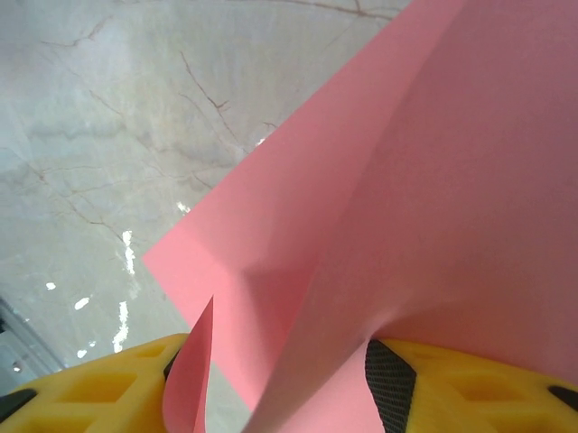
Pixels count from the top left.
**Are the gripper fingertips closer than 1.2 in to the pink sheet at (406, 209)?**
no

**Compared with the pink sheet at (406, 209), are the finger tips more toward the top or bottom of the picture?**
bottom

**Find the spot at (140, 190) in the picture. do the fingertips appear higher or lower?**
lower

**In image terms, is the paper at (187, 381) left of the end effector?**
yes

